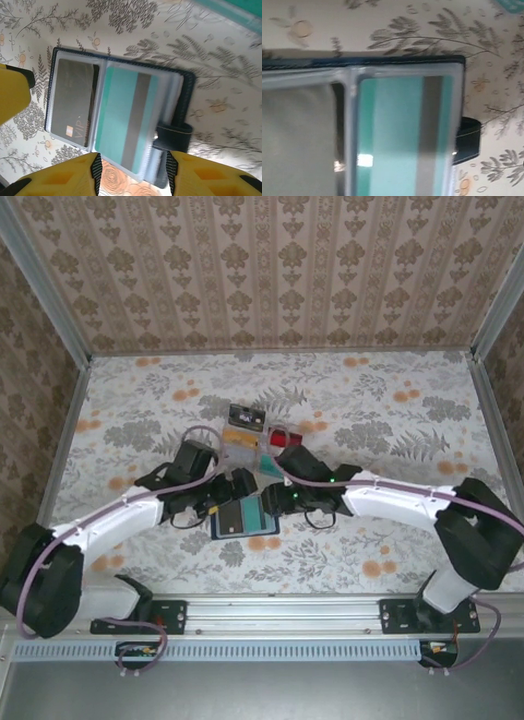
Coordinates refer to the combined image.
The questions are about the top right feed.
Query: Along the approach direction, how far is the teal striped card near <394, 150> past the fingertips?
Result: Approx. 2.3 inches
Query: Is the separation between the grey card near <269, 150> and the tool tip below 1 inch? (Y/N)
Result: N
